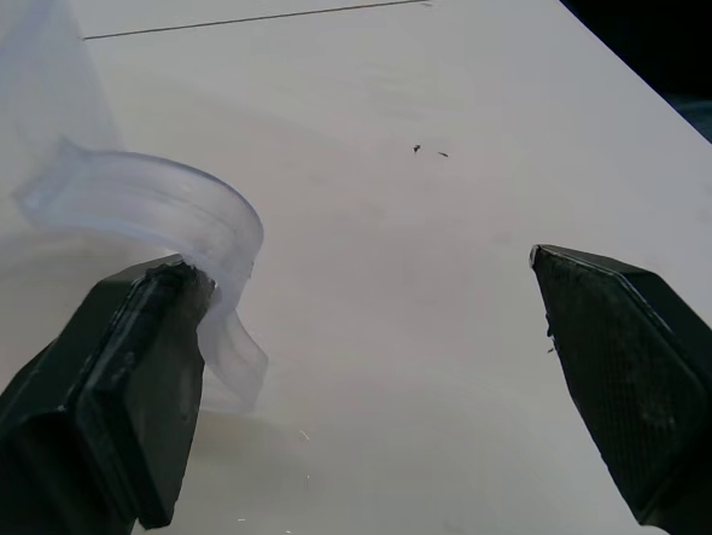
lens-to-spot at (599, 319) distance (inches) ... 3.0
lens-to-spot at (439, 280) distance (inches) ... 6.0
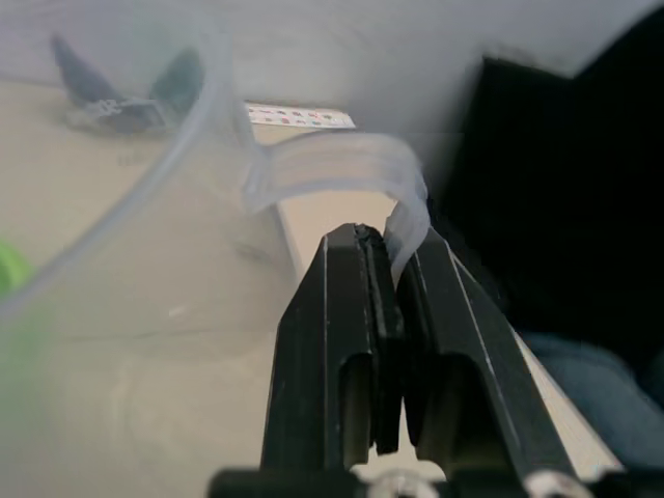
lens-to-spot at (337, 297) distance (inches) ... 2.5
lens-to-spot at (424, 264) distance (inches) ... 2.6
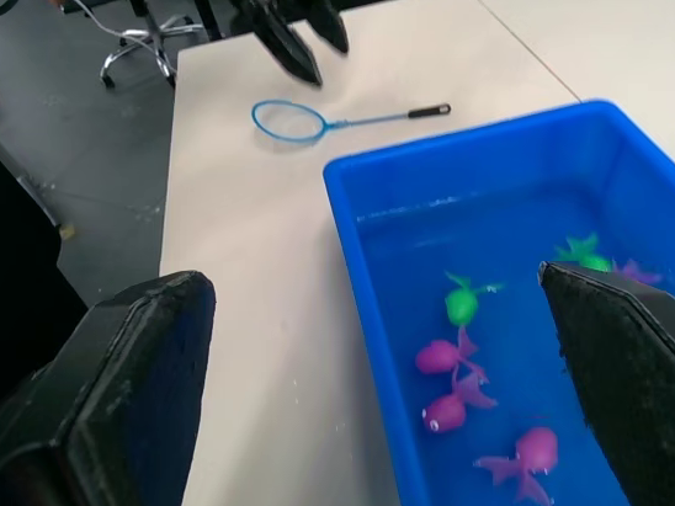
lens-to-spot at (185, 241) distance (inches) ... 15.3
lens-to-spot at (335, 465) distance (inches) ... 10.1
